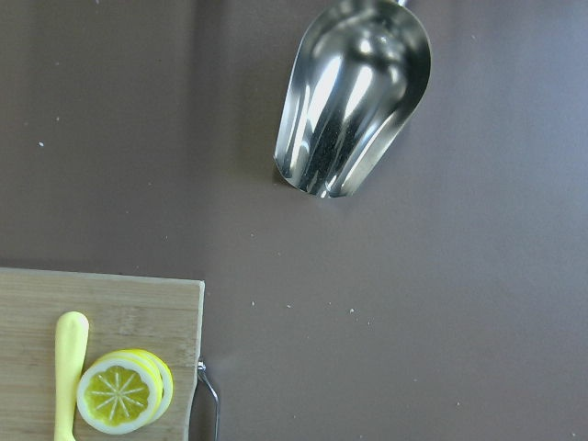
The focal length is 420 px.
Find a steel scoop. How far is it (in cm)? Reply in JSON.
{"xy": [355, 96], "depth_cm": 32.2}
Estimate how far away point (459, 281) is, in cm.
35.4
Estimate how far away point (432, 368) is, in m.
0.35
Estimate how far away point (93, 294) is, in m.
0.32
